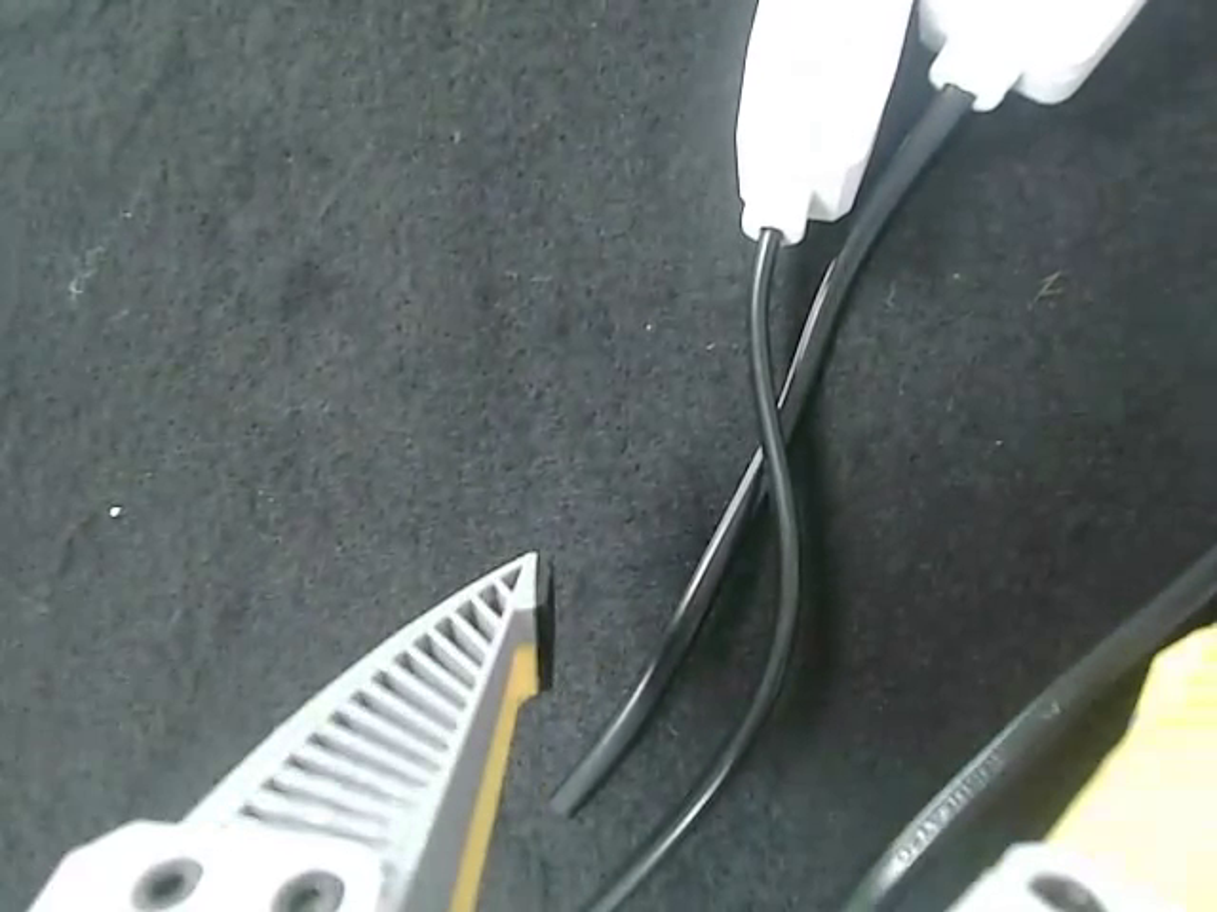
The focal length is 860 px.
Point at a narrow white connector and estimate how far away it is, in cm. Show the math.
Pixel: (822, 61)
Endpoints: (741, 106), (877, 126)
Apparent size = sqrt((877 - 741)^2 + (126 - 106)^2) = 137 px
Actual size: about 2.0 cm
Depth = focal length * actual size / apparent size = 860 * 2.0 / 137 = 12.6 cm
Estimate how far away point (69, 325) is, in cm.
19.1
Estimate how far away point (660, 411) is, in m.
0.154
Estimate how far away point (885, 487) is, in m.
0.142
